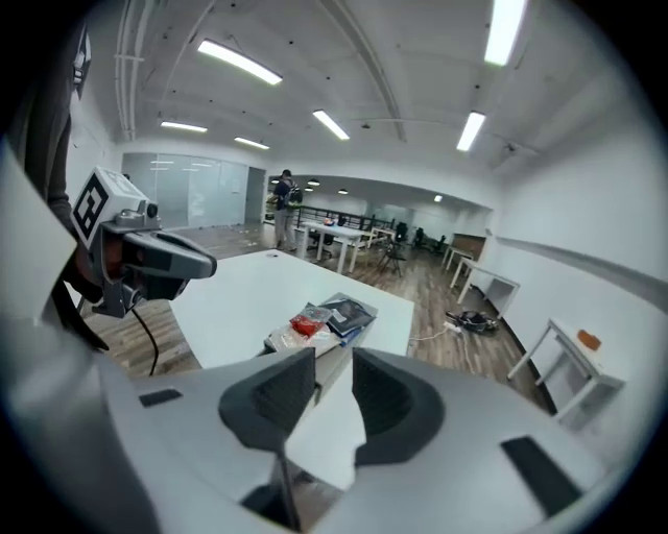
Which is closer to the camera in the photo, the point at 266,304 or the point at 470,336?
the point at 266,304

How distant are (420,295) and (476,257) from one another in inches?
122.35

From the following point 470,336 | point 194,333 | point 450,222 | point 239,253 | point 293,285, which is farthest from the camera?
point 450,222

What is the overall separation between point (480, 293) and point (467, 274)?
4.508ft

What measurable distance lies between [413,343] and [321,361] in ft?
5.001

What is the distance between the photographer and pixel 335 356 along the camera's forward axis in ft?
0.736

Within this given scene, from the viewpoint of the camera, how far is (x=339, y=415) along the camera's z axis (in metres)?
0.189

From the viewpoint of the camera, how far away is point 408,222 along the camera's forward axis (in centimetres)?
575.7

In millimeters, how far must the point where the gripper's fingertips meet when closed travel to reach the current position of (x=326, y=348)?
140

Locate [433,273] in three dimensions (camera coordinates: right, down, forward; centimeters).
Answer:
(259.8, 6.6, 377.6)

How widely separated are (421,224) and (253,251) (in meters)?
5.775

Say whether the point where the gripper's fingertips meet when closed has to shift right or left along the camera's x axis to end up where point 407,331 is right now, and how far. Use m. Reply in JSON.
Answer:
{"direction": "right", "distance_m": 0.214}

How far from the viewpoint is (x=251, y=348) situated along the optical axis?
273 mm

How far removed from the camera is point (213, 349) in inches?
9.47

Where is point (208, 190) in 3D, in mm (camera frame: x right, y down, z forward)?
(-4158, -2657, 4004)

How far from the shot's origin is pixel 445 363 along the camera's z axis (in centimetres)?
115.8

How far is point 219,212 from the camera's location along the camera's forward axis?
4615 mm

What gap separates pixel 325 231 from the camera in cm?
235.2

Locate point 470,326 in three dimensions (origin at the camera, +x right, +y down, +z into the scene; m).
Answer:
(1.819, 0.752, 1.679)

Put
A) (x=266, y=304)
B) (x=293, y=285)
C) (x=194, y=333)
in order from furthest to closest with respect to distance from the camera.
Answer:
(x=293, y=285) → (x=266, y=304) → (x=194, y=333)

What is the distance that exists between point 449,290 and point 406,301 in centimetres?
315.9

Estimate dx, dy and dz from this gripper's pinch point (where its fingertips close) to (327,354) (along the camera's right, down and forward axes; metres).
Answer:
(-0.005, 0.074, 0.120)

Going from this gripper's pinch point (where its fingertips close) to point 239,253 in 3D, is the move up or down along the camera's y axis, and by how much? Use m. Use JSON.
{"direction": "up", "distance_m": 0.392}

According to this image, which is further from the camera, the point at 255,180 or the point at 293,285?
the point at 255,180

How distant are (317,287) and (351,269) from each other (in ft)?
7.284

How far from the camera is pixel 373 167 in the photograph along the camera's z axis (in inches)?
156.58
